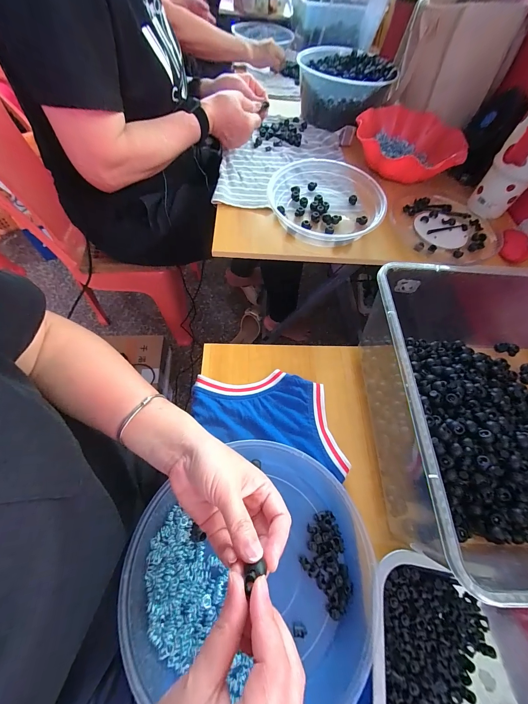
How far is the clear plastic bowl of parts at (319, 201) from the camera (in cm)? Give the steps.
Edges: (267, 200), (387, 201)
Actual size ≈ 21.5 cm
Size in pixels = √((387 - 267)² + (201 - 200)²) = 120 px
Focal length ≈ 280 px
Depth = focal length × actual size / size in pixels = 280 × 21.5 / 120 = 50.2 cm
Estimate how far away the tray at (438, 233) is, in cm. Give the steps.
Edges: (401, 200), (485, 260)
Actual size ≈ 20.4 cm
Size in pixels = √((485 - 401)² + (260 - 200)²) = 103 px
Depth = focal length × actual size / size in pixels = 280 × 20.4 / 103 = 55.5 cm
